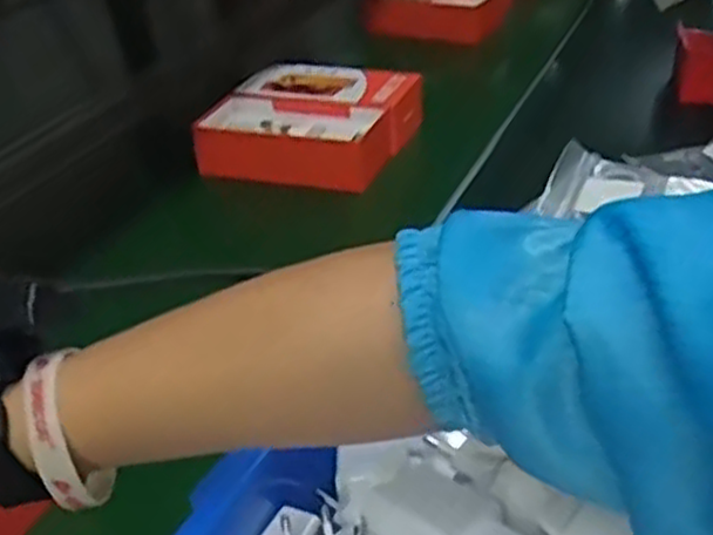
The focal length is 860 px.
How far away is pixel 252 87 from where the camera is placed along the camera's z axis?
0.91 metres

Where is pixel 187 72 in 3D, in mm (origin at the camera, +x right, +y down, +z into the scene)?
(-332, -383, 1701)

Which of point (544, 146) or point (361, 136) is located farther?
point (544, 146)

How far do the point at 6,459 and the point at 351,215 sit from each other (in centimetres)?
59.4

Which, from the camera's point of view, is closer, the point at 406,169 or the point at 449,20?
the point at 406,169

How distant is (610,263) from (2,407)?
0.721ft

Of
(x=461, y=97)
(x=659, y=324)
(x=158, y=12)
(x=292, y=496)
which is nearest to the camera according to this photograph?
(x=659, y=324)

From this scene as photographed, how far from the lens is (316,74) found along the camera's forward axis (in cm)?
91.8

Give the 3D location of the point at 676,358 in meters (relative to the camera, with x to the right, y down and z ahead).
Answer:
(0.088, 0.025, 0.235)

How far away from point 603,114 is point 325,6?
60.5 cm

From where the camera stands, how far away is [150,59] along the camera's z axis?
170.2 centimetres

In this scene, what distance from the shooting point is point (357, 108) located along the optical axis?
0.85 m

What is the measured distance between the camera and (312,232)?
92.0cm

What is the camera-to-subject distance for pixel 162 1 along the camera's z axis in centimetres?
163.5

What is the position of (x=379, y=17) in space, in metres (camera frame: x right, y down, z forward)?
(0.033, -0.363, 1.251)

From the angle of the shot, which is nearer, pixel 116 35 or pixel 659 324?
pixel 659 324

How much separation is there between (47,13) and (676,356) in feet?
5.52

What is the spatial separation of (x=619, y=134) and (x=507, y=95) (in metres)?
0.18

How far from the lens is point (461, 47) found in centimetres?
116.5

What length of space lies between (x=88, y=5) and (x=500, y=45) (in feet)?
2.96

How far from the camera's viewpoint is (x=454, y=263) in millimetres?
286

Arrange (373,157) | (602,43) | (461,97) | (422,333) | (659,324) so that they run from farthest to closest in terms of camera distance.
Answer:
(461,97), (602,43), (373,157), (422,333), (659,324)

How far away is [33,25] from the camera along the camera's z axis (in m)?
1.70
